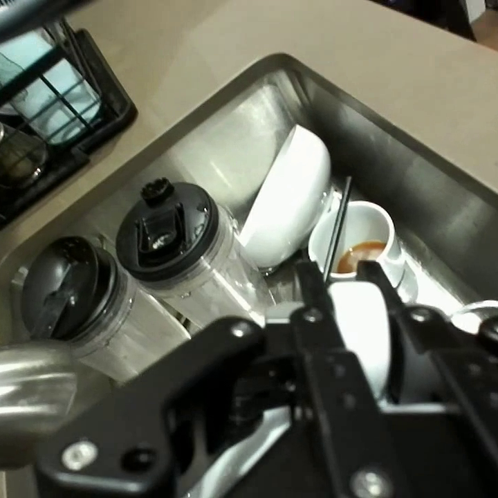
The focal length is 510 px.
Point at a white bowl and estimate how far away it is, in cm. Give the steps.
Location: (291, 201)
Edges: (260, 187), (319, 216)
Size in pixels = √((319 - 260)² + (216 - 187)²) = 66 px
True size ≈ 6.9 cm
Depth = focal length · true size / size in pixels = 510 · 6.9 / 66 = 53.3 cm
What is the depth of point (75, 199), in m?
0.605
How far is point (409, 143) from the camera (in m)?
0.406
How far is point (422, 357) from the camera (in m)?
0.111
